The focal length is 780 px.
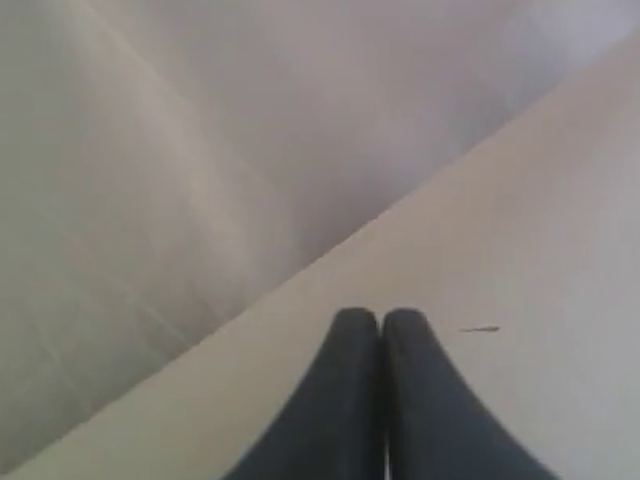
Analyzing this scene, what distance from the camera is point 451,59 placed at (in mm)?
697

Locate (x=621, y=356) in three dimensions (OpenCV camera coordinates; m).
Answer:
(0.154, 0.059, 0.401)

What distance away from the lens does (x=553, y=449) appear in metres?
0.387

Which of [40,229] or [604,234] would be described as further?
[40,229]

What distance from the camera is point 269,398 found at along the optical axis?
0.604m

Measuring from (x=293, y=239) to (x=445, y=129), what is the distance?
0.605 feet

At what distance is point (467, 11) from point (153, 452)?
45.3 centimetres

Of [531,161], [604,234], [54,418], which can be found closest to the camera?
[604,234]

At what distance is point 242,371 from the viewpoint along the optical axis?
666mm

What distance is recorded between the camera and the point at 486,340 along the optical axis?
0.483 meters

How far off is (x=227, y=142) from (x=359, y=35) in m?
0.158

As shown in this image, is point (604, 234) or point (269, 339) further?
point (269, 339)

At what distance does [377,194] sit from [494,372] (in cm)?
33.6

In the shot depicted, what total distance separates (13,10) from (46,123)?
0.324 feet

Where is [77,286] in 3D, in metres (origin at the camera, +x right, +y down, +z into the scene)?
(-0.223, 0.042, 0.745)

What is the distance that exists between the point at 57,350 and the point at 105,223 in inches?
5.19

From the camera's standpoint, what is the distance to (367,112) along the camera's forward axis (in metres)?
0.723

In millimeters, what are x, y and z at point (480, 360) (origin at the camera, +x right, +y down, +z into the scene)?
(96, 71, 475)

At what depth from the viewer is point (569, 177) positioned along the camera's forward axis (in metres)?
0.562

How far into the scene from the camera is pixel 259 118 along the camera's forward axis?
2.356 ft

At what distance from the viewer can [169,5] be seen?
0.664 metres

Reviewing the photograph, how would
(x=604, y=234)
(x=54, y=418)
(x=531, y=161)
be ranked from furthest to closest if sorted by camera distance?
(x=54, y=418) → (x=531, y=161) → (x=604, y=234)
